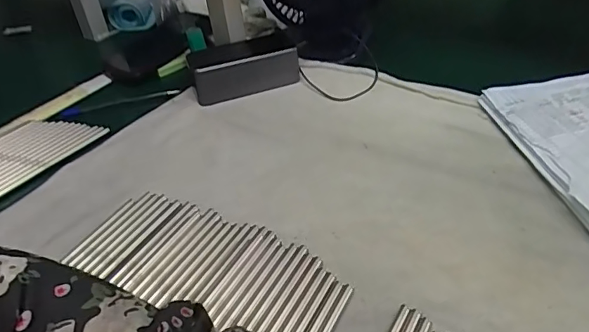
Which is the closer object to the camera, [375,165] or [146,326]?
[146,326]

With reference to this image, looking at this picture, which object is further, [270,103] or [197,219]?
[270,103]

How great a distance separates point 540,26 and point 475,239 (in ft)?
2.48

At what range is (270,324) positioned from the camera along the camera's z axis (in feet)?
1.10

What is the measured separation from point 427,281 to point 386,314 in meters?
0.04

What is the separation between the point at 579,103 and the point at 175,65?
0.51 metres

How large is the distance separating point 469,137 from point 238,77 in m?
0.28

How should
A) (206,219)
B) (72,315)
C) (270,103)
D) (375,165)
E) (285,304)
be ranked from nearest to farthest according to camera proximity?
1. (72,315)
2. (285,304)
3. (206,219)
4. (375,165)
5. (270,103)

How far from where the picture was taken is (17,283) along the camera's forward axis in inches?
9.38

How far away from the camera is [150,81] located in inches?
25.69

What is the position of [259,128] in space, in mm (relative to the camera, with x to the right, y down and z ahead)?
(-40, -43, 549)

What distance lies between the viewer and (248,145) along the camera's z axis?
0.53 m

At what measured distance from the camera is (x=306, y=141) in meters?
0.52

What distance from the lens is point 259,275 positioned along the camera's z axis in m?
0.37

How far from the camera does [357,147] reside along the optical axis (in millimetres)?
501

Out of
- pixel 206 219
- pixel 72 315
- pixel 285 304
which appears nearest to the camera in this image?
pixel 72 315

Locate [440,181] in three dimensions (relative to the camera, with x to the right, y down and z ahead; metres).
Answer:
(0.138, 0.014, 0.457)

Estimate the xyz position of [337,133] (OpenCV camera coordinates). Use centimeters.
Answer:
(4.6, -3.4, 52.2)

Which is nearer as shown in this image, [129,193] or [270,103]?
[129,193]

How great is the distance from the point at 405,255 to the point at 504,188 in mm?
125

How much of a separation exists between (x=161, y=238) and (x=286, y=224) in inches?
4.24

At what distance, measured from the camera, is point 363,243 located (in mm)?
394

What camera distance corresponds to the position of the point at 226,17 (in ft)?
2.27
